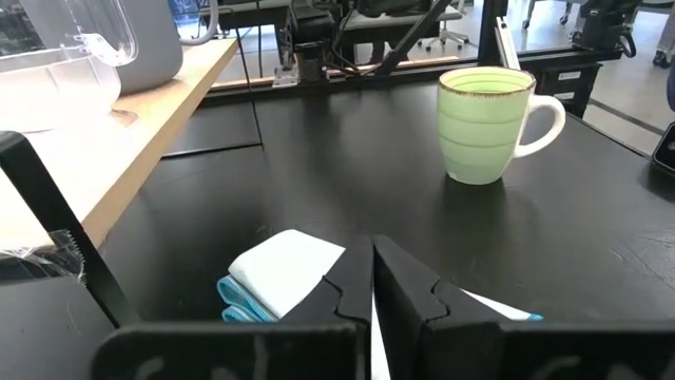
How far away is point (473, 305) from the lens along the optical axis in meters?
0.063

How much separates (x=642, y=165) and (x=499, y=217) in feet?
0.632

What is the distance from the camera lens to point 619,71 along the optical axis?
306.4 centimetres

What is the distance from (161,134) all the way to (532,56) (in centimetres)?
78.3

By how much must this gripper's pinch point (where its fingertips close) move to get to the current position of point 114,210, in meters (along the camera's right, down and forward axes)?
(-0.099, -0.012, 0.024)

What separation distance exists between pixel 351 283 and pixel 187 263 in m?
0.273

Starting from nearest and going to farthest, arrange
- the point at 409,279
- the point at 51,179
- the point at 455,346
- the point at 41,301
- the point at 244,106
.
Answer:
the point at 455,346 < the point at 409,279 < the point at 51,179 < the point at 41,301 < the point at 244,106

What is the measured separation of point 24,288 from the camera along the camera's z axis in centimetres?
29.4

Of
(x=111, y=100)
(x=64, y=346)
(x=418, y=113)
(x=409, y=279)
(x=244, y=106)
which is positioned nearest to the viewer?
(x=409, y=279)

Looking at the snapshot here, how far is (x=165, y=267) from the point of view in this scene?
0.989 ft

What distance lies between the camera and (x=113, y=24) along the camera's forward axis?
0.151m

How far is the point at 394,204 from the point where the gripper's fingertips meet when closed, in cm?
24.4

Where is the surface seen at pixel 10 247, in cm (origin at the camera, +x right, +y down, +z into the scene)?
(-9.9, 1.6, 10.1)

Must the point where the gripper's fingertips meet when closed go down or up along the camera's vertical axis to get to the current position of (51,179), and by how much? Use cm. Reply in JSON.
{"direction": "up", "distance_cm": 2.3}

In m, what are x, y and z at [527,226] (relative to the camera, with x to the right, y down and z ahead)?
(0.167, 0.029, 0.303)

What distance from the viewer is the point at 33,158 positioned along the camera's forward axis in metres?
0.094

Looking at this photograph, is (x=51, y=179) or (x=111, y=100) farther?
(x=111, y=100)

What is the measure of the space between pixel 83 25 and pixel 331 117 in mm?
425

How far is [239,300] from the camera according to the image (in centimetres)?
24.2

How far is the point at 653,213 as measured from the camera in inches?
11.80

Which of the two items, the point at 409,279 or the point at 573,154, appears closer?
the point at 409,279

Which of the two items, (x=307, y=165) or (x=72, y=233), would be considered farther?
(x=307, y=165)

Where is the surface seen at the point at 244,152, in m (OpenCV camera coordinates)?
(-0.136, -0.058, 0.482)

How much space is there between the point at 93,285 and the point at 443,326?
11.3cm

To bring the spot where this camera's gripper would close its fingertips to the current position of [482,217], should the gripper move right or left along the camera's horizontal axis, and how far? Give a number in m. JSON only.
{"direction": "right", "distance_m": 0.123}

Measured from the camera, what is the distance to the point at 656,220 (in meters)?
0.293

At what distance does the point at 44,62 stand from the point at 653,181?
0.485 meters
